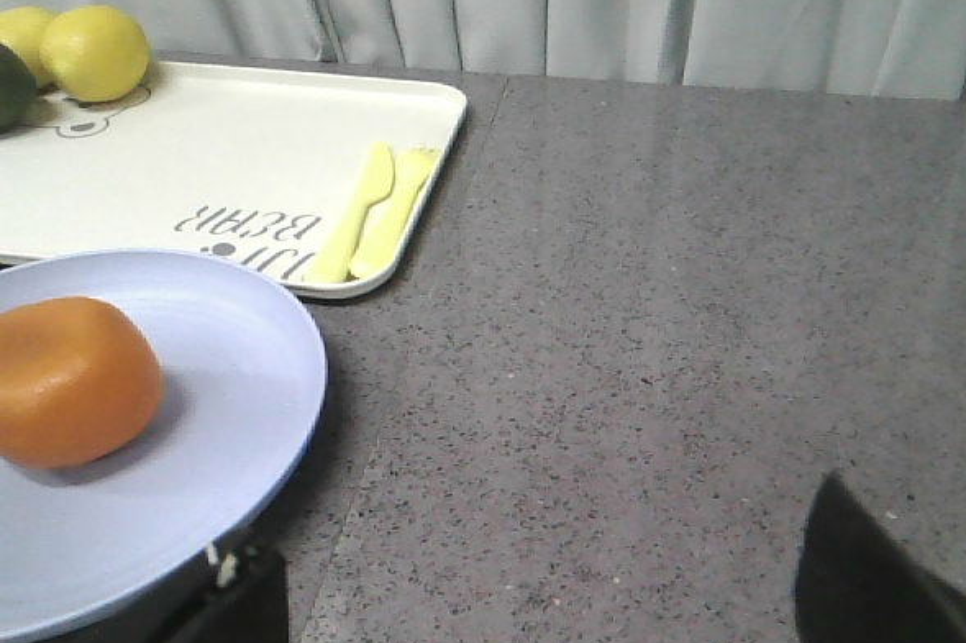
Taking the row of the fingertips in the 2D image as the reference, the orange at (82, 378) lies above it.
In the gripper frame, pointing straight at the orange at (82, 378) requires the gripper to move down.
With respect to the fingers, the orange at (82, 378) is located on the left.
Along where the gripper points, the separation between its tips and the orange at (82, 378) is 19.9 centimetres.
